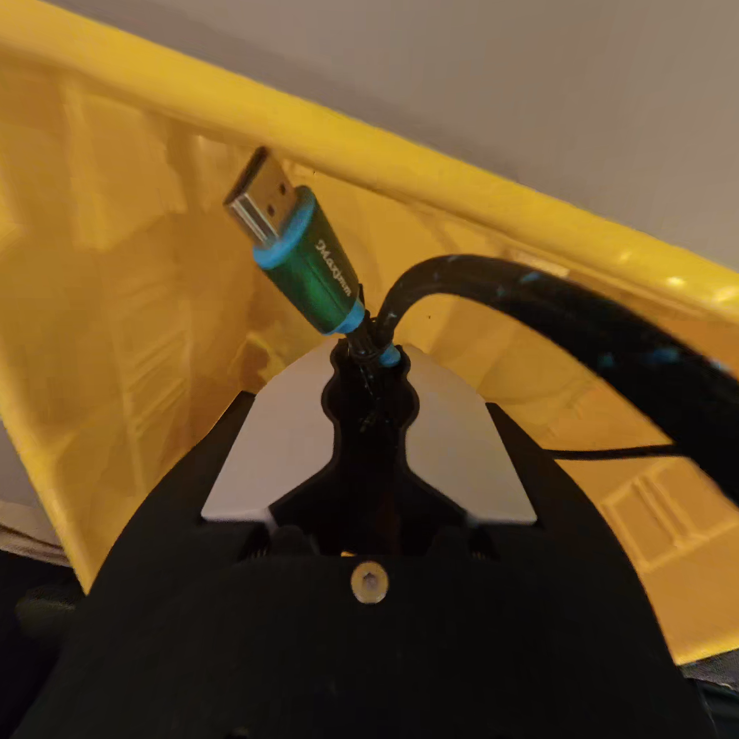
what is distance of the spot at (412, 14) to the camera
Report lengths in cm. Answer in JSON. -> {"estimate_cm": 9.9}
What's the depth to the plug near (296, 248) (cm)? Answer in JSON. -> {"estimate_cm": 5.9}
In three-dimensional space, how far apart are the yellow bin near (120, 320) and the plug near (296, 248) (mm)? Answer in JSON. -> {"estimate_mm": 60}
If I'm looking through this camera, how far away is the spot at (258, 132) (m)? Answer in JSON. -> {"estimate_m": 0.038}
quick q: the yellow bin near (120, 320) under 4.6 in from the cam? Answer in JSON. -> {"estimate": true}
